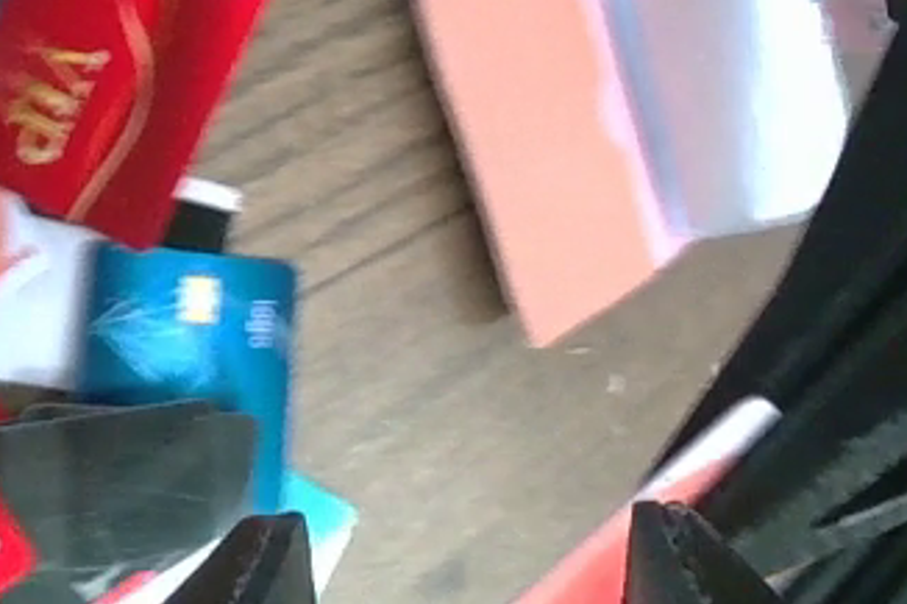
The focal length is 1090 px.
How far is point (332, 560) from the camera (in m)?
0.28
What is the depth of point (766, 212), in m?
0.34
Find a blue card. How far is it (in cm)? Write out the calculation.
Location: (185, 324)
Edges: (81, 368), (286, 386)
Size in the image = √((286 − 81)² + (386 − 368)²) = 206 px
Physical size ≈ 5.0 cm
Depth = focal length × physical size / size in the image = 1090 × 5.0 / 206 = 26.5 cm
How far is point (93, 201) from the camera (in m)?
0.24
